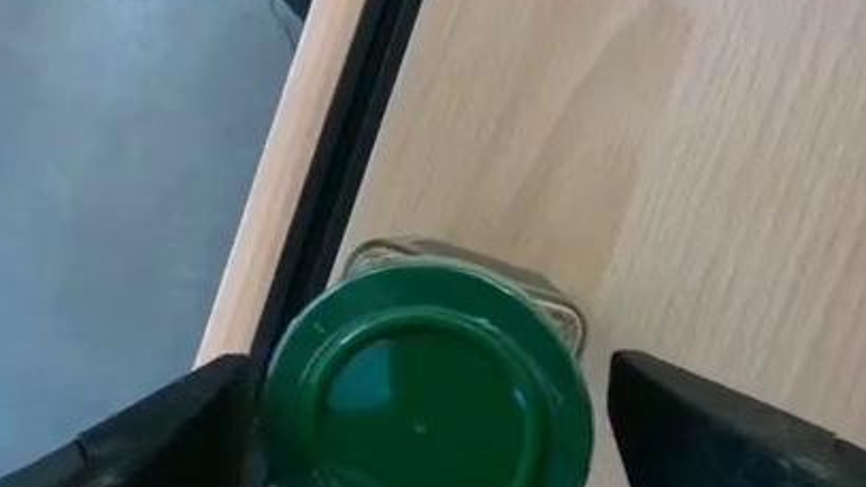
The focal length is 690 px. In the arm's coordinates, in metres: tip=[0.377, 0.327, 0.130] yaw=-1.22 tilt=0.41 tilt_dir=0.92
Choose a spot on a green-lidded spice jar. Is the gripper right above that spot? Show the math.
Green-lidded spice jar: pixel (424, 428)
Going straight down, the gripper lands at: (423, 381)
Error right in the picture ≈ 0.003 m
Error up in the picture ≈ -0.002 m
Picture right, in the arm's axes = (cos(yaw), sin(yaw)) = (cos(-1.22), sin(-1.22)) = (0.344, -0.939)
Picture up, in the arm's axes = (-sin(yaw), cos(yaw)) = (0.939, 0.344)
Move = error right × picture right + error up × picture up = 0.003 × (0.344, -0.939) + (-0.002) × (0.939, 0.344) = (-0.001, -0.004) m
Goal = tip + move = (0.377, 0.327) + (-0.001, -0.004) = (0.376, 0.323) m
Distance to move = √((-0.001)² + (-0.004)²) = 0.004 m
Lined up (within 0.02 m)? 0.004 < 0.02, so yes
